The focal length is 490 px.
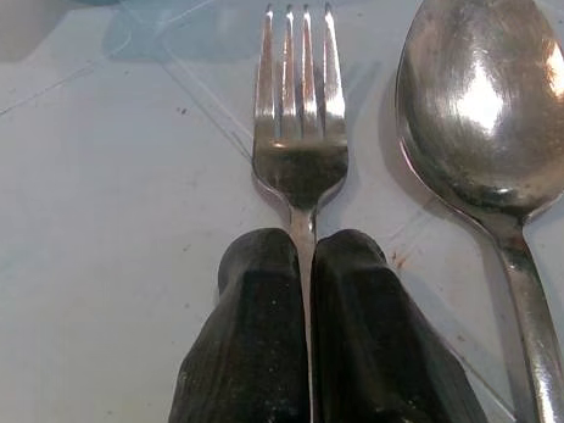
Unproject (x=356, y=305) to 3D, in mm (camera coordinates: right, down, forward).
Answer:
(11, 13, 72)

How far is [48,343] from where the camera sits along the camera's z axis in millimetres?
99

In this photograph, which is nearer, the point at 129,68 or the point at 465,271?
the point at 465,271

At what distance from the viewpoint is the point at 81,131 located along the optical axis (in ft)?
0.440

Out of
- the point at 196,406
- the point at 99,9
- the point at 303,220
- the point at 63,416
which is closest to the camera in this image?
the point at 196,406

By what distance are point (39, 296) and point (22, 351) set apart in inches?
0.48

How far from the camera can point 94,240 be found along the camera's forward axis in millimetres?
112

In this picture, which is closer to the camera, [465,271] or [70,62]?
[465,271]

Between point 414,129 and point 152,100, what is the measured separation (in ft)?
0.237

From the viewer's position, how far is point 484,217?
0.366ft

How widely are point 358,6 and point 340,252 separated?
0.102 m

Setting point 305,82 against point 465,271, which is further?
point 305,82

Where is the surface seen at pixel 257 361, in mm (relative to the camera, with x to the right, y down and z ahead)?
(-3, 19, 63)

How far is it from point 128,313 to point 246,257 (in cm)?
3.1

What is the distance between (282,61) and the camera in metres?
0.146

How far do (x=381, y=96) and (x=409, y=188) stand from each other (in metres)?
0.030

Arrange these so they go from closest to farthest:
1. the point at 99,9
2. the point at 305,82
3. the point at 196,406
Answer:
1. the point at 196,406
2. the point at 305,82
3. the point at 99,9

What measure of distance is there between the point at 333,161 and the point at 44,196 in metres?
0.073

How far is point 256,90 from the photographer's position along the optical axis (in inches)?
5.48

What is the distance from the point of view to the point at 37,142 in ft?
0.435

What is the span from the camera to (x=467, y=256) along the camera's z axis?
0.109m

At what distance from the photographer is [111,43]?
0.160 metres

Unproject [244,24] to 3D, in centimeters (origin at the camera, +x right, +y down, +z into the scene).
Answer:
(-1.2, -6.0, 16.1)
